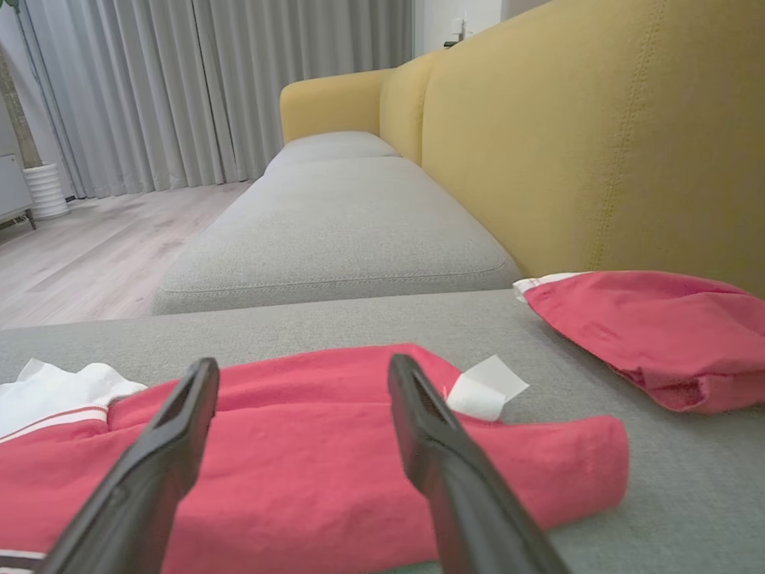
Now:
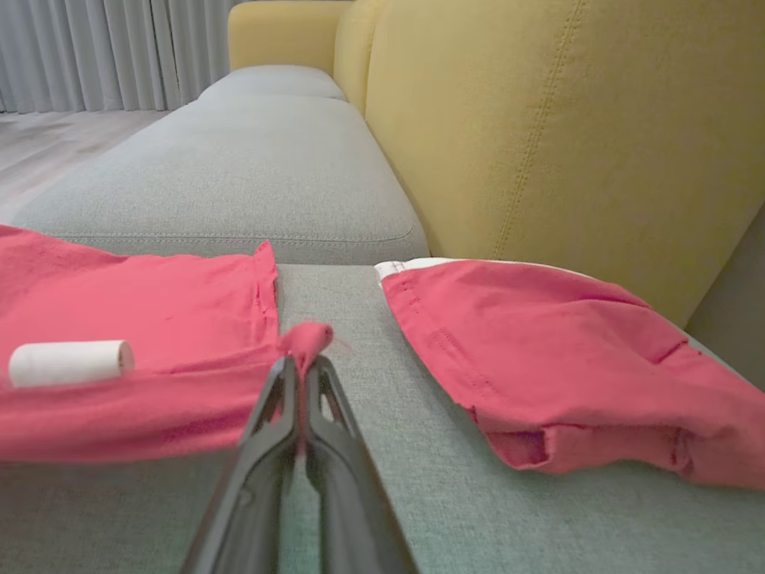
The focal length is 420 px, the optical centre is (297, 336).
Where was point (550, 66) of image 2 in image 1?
[623, 113]
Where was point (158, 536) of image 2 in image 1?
hidden
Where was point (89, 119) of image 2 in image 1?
[160, 198]
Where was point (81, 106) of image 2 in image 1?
[151, 187]
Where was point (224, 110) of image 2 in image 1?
[301, 177]
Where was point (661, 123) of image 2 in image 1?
[730, 148]
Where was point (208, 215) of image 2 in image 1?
[327, 263]
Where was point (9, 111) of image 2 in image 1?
[89, 197]
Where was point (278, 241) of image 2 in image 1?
[390, 279]
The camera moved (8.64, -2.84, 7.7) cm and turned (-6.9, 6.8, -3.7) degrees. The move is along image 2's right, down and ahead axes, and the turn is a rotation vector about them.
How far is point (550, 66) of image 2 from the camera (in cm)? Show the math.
Match in image 1: (623, 113)
Lens distortion: too large to triangulate
Depth ≈ 37.4 cm
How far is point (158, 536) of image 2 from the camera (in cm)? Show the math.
Match in image 1: hidden, so can't triangulate
Depth ≈ 14.8 cm
